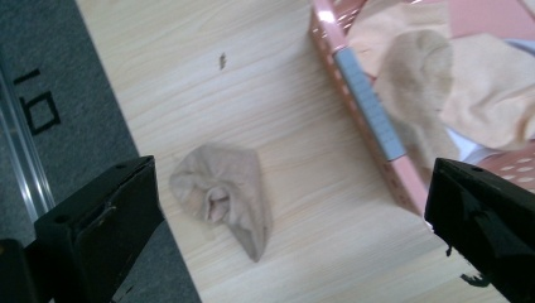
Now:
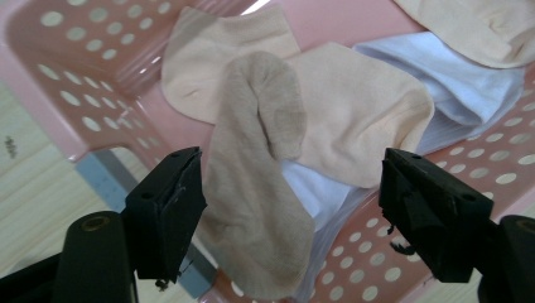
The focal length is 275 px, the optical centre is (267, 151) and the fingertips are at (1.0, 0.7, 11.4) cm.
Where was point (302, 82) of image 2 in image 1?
[456, 57]
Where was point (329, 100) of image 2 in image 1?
[475, 74]
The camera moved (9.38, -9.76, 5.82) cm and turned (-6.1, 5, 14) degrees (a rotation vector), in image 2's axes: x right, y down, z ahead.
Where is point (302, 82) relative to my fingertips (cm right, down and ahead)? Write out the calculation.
In image 1: (456, 57)
Lens distortion: small
With the camera's turn undone = (456, 57) rotated by (6.1, -5, -14) degrees = (400, -12)
Parallax in x = 400 - 302 = 98 px
Pixels from centre = 400 - 267 = 133 px
Depth = (focal length * move right - pixels from centre * move ahead) / parallax = (275 * 9.38 - 133 * 5.82) / 98 = (2579.5 - 774.06) / 98 = 1805.44 / 98 = 18.4 cm
Right of the camera = (x - centre x) * depth / focal length = (302 - 267) * 18.4 / 275 = 2.3 cm
Down from the camera = (y - centre y) * depth / focal length = (82 - 151) * 18.4 / 275 = -4.6 cm
From the fingertips = (right, down, depth) - fingertips = (2.3, -4.6, 18.4) - (1.0, 0.7, 11.4) = (1.3, -5.3, 7.0) cm
Between the fingers? no
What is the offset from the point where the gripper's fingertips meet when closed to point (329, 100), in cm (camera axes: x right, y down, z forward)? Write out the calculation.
In image 1: (475, 74)
Lens distortion: small
With the camera's turn undone = (475, 74) rotated by (6.1, -5, -14) degrees = (421, 2)
Parallax in y = 2 - 100 = -98 px
Pixels from centre = 2 - 151 = -149 px
Depth = (focal length * move down - pixels from centre * move ahead) / parallax = (275 * (-9.76) - (-149) * 5.82) / (-98) = (-2684 - (-867.18)) / (-98) = -1816.82 / (-98) = 18.5 cm
Right of the camera = (x - centre x) * depth / focal length = (329 - 267) * 18.5 / 275 = 4.2 cm
Down from the camera = (y - centre y) * depth / focal length = (100 - 151) * 18.5 / 275 = -3.4 cm
From the fingertips = (right, down, depth) - fingertips = (4.2, -3.4, 18.5) - (1.0, 0.7, 11.4) = (3.2, -4.1, 7.1) cm
Between the fingers? no
